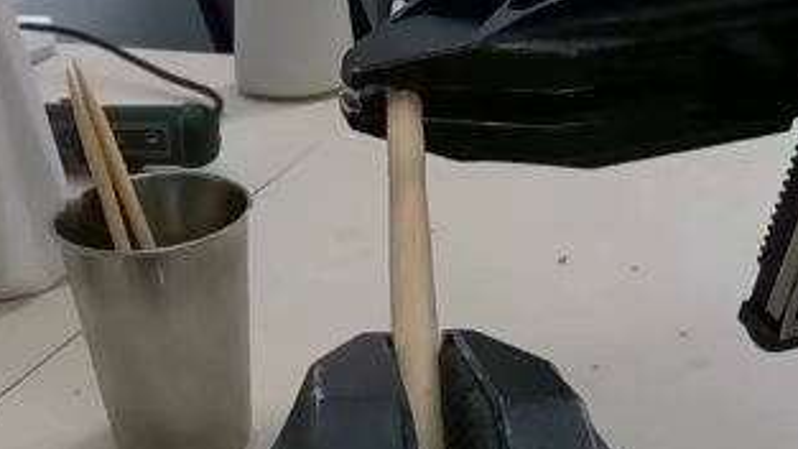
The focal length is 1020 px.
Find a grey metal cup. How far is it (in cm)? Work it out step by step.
Pixel: (164, 309)
Edges: (82, 322), (248, 322)
Span in pixels = 248 − 82 = 166 px
True span ≈ 5.3 cm
Depth = focal length × true span ÷ span in pixels = 1020 × 5.3 ÷ 166 = 32.6 cm
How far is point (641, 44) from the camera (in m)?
0.13
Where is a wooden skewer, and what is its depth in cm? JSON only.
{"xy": [409, 174], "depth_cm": 12.8}
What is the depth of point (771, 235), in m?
0.18
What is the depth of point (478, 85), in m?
0.13
